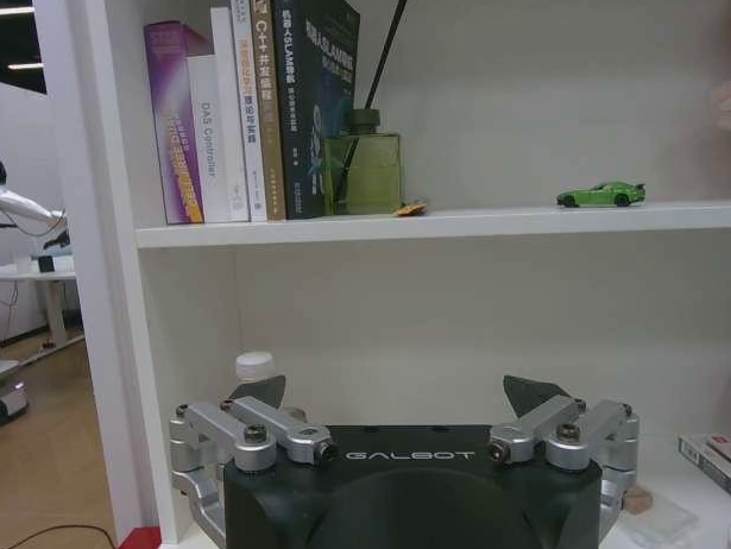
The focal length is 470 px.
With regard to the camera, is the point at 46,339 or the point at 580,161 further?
the point at 46,339

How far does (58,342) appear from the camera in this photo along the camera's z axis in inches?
143.22

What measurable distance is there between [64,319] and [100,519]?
2.92 m

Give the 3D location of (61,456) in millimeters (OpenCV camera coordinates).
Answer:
(-1375, 826, 2114)

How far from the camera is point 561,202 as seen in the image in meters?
0.48

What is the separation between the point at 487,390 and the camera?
69.1cm

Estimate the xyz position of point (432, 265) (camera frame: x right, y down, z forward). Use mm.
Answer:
(95, -13, 667)

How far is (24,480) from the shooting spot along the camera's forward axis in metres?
1.95

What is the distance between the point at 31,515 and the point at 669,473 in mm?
2093

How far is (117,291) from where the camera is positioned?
0.73 m

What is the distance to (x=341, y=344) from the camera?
0.70 metres

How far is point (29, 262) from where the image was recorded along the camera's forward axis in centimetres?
295.8

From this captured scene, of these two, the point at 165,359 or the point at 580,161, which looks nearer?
the point at 165,359

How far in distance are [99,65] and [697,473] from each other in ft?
2.67

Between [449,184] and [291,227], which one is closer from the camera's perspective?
[291,227]

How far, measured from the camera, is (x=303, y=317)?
2.302 feet

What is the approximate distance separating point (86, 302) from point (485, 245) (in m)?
0.61
